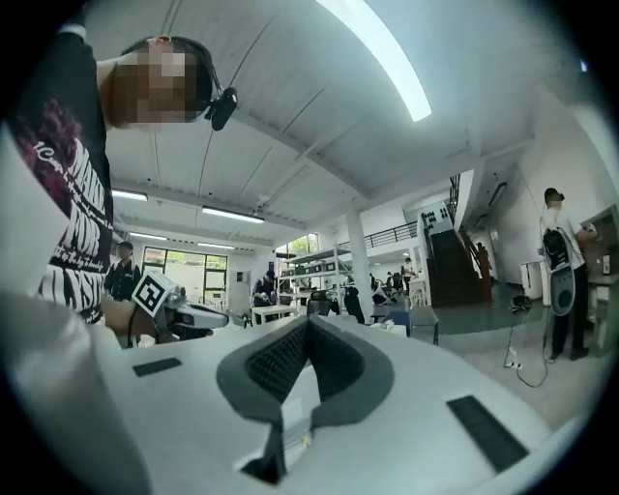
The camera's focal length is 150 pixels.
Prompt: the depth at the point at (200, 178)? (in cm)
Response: 189.4cm.

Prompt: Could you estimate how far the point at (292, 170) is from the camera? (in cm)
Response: 202.0cm.

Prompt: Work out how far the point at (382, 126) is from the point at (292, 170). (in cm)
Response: 133.5cm.

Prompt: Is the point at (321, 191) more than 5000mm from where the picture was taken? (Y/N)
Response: N.

